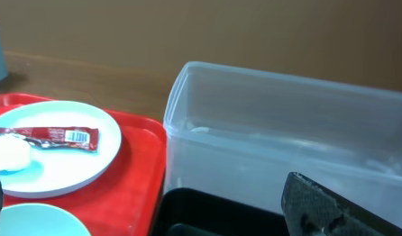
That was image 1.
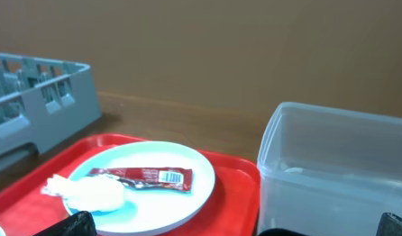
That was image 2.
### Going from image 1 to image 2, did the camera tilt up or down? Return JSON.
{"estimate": "up"}

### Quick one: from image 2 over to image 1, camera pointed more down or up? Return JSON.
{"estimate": "down"}

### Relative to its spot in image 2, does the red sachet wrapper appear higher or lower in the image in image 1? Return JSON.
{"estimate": "higher"}

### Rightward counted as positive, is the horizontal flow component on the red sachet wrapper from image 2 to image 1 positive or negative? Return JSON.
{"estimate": "negative"}

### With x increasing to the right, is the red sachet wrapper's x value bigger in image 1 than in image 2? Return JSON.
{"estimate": "no"}

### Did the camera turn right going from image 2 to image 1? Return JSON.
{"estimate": "yes"}

